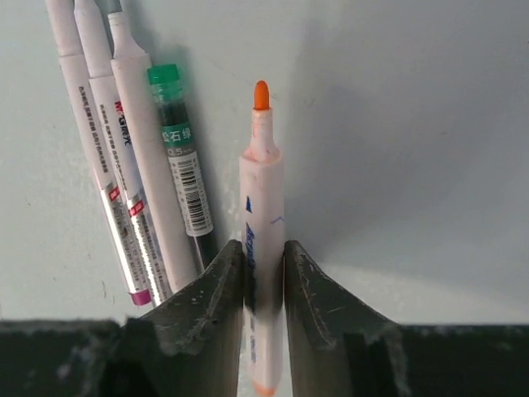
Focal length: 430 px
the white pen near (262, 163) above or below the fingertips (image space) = above
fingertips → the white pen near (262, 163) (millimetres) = 44
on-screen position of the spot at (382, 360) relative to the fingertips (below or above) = below
